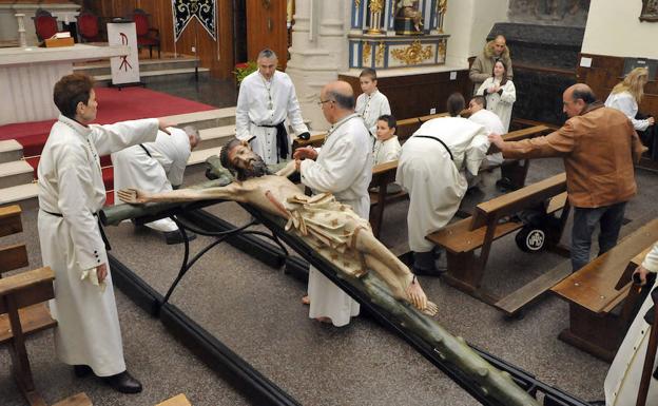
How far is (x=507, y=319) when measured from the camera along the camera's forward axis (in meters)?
4.06

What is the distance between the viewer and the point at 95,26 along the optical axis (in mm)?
12359

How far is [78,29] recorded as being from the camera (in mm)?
12422

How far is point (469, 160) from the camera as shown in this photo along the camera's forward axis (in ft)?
15.2

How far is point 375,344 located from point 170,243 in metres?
2.38

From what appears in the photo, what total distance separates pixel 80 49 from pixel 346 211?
21.5ft

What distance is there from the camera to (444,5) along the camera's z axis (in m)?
10.1

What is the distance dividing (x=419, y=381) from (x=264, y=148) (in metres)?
3.17

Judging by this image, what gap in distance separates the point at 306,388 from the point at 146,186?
263cm

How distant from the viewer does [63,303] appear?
2973mm

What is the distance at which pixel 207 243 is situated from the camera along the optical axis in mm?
5152

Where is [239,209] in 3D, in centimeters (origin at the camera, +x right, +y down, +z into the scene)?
(-101, 7, 607)

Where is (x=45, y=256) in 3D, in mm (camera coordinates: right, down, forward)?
(-1553, 295, 2934)

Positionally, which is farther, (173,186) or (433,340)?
(173,186)

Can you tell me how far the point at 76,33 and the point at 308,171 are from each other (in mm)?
11850

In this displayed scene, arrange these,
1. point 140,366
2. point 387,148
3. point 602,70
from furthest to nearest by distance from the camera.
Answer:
point 602,70 → point 387,148 → point 140,366

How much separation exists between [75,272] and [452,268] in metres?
2.89

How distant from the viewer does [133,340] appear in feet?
12.1

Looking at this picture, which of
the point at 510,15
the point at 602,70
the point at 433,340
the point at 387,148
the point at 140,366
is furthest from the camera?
the point at 510,15

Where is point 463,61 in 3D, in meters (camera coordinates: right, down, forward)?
(2.59, -2.72, 10.30)

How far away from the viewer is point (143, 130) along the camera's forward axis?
11.0 feet

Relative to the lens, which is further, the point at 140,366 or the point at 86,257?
the point at 140,366

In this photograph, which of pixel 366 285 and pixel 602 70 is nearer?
pixel 366 285
